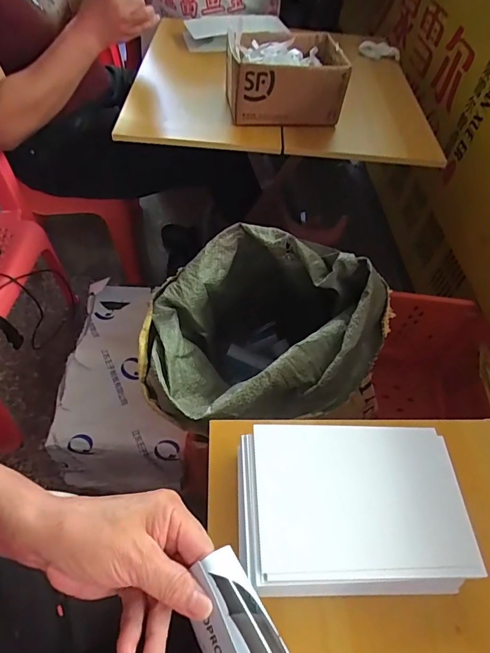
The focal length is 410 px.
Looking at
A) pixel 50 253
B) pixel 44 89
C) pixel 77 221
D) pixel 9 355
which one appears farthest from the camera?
pixel 77 221

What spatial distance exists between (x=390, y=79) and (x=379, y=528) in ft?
3.82

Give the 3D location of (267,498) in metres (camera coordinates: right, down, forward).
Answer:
(0.019, 0.147, 0.350)

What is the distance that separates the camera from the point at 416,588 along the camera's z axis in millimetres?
336

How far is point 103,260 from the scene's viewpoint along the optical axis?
1.59 meters

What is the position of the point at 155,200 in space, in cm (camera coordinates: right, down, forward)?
(-31.6, -44.3, 144.2)

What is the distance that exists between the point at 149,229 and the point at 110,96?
0.57m

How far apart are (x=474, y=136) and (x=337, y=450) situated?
0.85 meters

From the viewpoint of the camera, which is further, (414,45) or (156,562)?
(414,45)

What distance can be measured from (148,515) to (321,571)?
0.484 feet

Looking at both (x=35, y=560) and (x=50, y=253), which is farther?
(x=50, y=253)

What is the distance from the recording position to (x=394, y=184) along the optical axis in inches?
60.07

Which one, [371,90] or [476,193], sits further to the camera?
[371,90]

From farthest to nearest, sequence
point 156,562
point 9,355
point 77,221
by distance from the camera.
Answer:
1. point 77,221
2. point 9,355
3. point 156,562

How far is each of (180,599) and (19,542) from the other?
107mm

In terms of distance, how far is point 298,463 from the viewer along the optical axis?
1.223 feet

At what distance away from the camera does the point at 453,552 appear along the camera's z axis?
1.124 ft

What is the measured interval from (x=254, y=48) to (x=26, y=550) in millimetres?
855

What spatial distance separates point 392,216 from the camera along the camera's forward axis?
153.6 cm

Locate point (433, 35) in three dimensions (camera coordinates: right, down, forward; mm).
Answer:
(493, -761, 1068)

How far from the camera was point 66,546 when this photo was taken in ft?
0.83

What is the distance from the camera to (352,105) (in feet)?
3.87

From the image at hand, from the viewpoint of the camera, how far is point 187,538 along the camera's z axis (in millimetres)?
272
